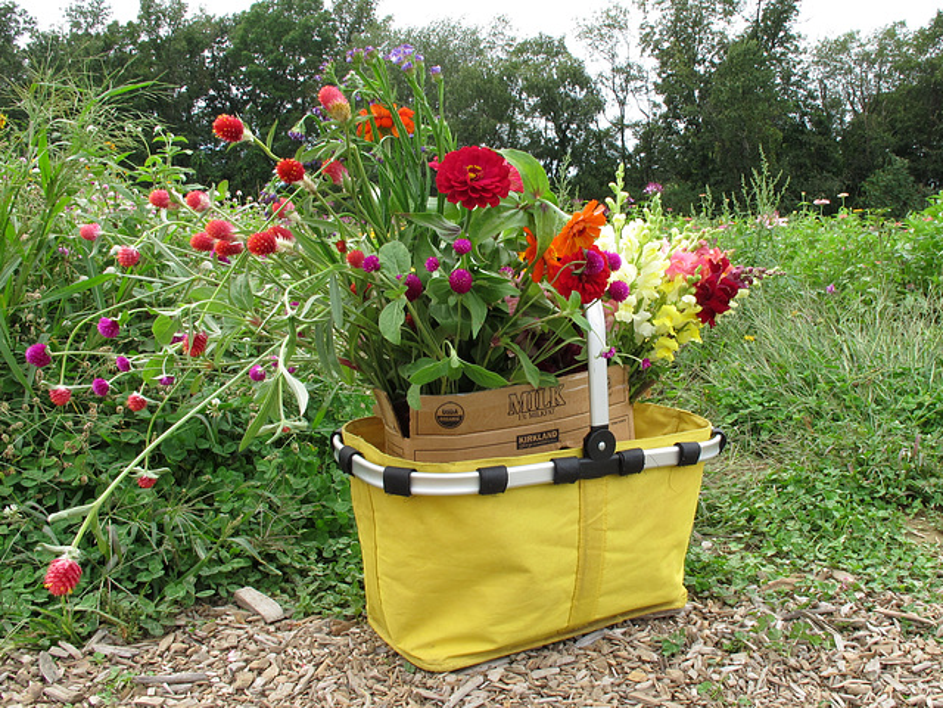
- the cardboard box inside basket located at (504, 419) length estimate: 12.2in
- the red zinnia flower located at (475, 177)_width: 3.2in
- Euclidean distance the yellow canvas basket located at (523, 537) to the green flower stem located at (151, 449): 18.2in
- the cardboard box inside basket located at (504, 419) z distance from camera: 42.4in
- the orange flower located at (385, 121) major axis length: 2.7in
